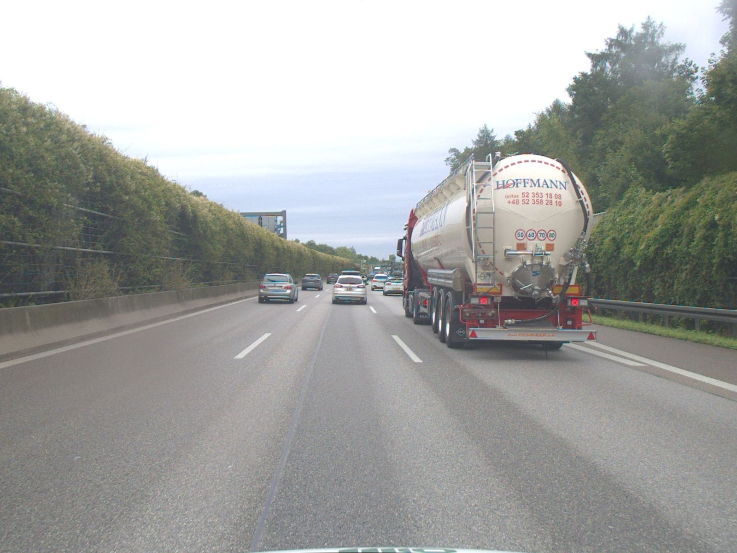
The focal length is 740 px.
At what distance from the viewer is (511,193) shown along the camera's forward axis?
42.6ft

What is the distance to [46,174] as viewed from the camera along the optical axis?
15985mm

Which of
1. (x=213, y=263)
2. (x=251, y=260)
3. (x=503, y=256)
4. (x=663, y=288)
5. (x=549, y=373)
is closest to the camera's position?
(x=549, y=373)

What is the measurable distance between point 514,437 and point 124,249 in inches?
697

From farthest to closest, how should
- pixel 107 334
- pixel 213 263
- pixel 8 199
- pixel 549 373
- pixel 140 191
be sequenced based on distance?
pixel 213 263
pixel 140 191
pixel 107 334
pixel 8 199
pixel 549 373

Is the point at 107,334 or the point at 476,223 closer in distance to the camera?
the point at 476,223

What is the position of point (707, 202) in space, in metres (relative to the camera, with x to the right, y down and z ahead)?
(10.25, -2.14, 22.62)

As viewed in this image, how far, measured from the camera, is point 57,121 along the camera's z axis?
17.3 m

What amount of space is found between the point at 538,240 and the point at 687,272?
43.1ft

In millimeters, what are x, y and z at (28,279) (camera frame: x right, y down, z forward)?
(-7411, 74, 16130)

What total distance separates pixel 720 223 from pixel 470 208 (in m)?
11.5

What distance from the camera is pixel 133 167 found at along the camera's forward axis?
2305cm

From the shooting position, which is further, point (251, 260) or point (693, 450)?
point (251, 260)

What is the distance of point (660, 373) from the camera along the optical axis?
477 inches

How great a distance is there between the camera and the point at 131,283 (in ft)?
76.6

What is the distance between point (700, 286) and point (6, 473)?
22.2 meters

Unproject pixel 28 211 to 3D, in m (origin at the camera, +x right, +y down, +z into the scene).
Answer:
(-7.15, -1.29, 15.53)

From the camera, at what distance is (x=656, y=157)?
102ft

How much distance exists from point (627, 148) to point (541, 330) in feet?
83.6

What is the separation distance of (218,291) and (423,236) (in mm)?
16243

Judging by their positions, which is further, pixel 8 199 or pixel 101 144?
pixel 101 144

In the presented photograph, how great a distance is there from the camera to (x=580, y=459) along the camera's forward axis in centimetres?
635

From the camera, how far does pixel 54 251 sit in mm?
17286
